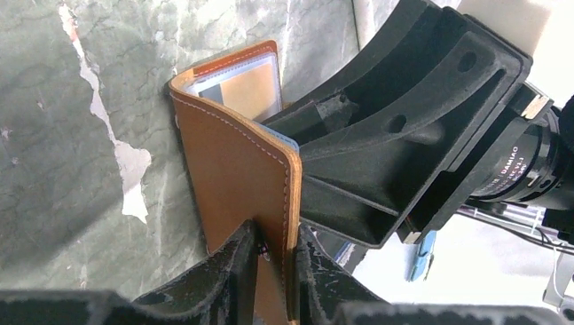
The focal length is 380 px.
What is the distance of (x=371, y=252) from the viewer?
47.4 centimetres

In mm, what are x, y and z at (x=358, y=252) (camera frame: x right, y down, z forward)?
(80, 100, 420)

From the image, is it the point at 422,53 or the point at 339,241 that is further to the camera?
the point at 339,241

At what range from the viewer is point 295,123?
187 mm

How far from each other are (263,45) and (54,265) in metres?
0.139

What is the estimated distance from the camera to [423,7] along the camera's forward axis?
0.171m

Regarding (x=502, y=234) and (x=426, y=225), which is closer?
(x=426, y=225)

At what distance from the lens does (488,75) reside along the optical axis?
132mm

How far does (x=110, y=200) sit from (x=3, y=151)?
42 millimetres

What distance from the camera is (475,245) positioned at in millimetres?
948

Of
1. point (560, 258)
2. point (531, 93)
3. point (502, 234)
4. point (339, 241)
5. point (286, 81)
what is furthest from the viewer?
point (502, 234)

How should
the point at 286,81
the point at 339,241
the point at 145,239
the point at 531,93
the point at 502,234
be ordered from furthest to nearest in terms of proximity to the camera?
the point at 502,234 > the point at 339,241 > the point at 286,81 > the point at 145,239 > the point at 531,93

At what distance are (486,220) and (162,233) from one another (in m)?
0.792

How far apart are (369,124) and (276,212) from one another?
0.056 meters

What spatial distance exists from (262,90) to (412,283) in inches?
27.66

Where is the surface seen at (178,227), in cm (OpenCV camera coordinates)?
(-5.3, 3.2, 18.8)

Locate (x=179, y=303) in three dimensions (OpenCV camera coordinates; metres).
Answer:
(-0.021, 0.027, 0.072)

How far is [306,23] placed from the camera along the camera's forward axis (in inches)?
9.46

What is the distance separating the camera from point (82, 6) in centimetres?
12.9

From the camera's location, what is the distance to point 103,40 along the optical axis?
0.137 m

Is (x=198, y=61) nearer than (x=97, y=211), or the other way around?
(x=97, y=211)

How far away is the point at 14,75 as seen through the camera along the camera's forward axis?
0.117 m

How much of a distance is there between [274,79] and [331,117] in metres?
0.046
